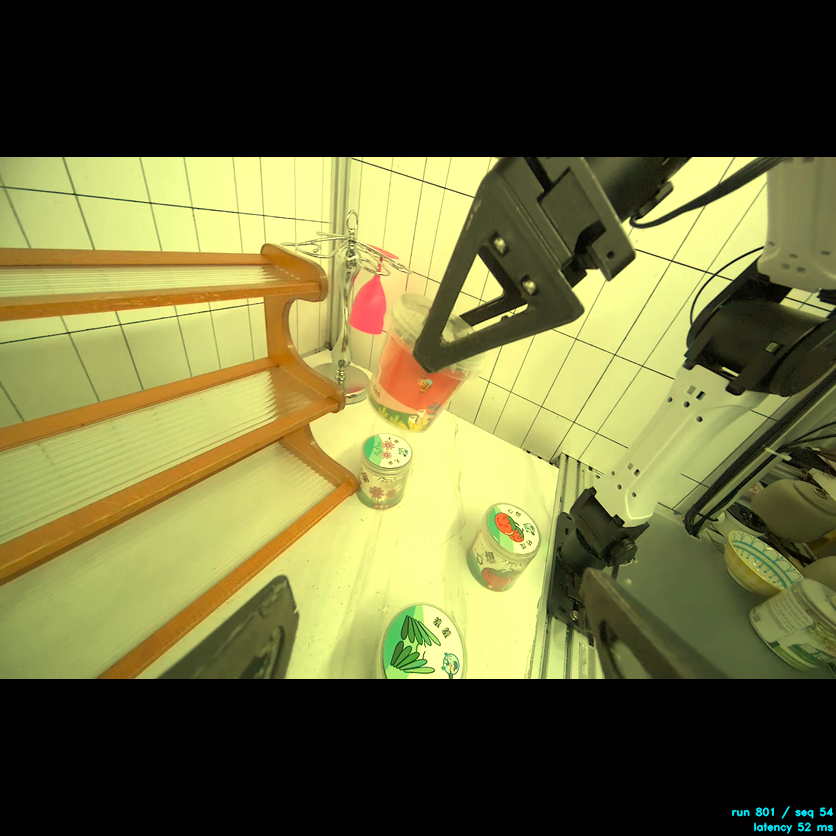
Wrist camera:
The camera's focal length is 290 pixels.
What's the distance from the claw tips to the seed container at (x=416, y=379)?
11.7 cm.
